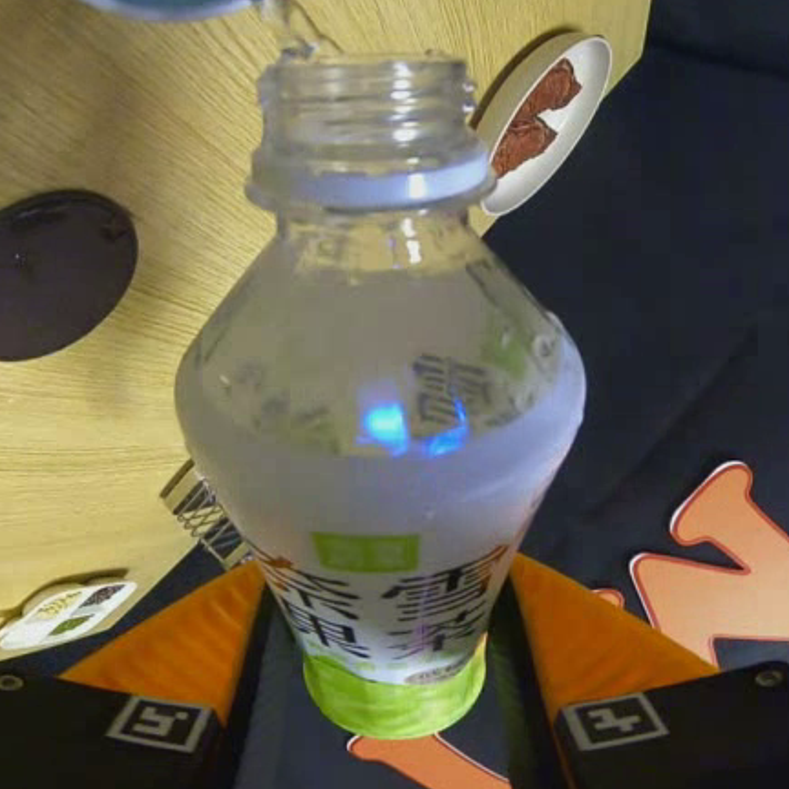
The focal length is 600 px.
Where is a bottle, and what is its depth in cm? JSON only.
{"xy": [382, 386], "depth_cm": 7.1}
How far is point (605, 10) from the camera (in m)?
0.45
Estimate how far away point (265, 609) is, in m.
0.11
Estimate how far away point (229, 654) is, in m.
0.09
